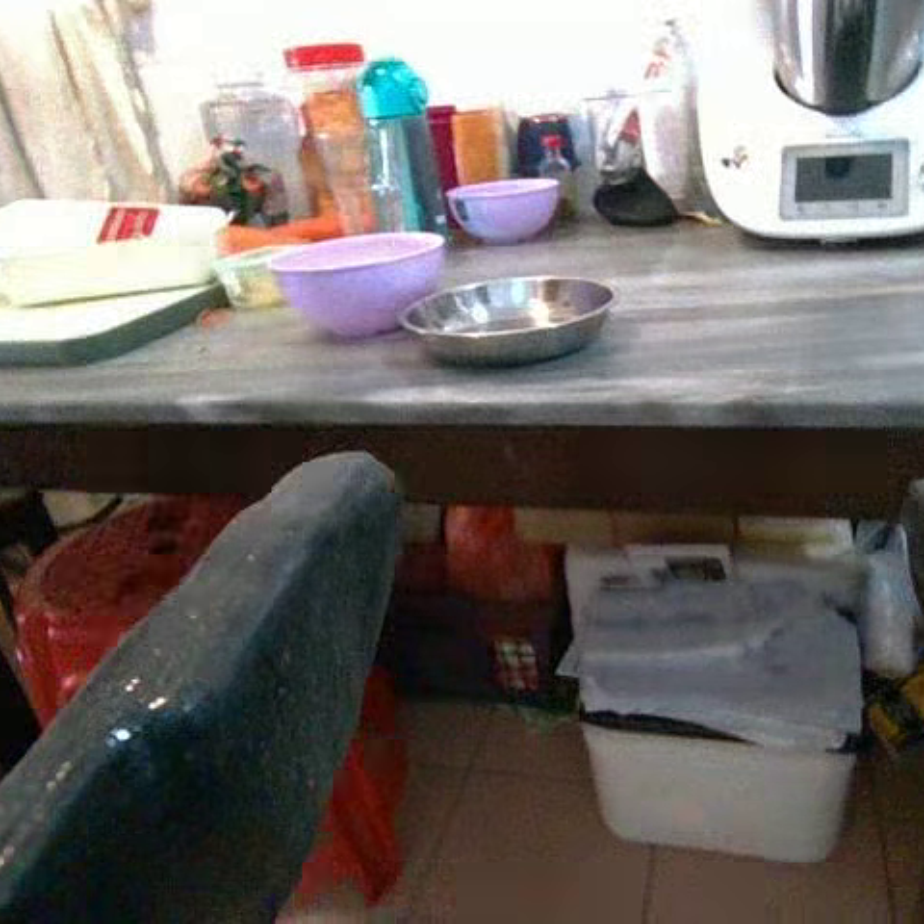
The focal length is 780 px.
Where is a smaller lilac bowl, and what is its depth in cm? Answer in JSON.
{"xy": [505, 205], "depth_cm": 89.7}
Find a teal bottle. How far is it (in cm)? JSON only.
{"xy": [397, 116], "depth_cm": 82.5}
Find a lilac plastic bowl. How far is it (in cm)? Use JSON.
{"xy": [359, 280], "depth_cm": 57.1}
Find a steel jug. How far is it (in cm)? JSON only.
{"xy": [849, 106], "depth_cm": 76.0}
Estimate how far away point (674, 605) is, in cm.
99.2
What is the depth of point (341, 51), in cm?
100.7
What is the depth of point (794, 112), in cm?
78.1
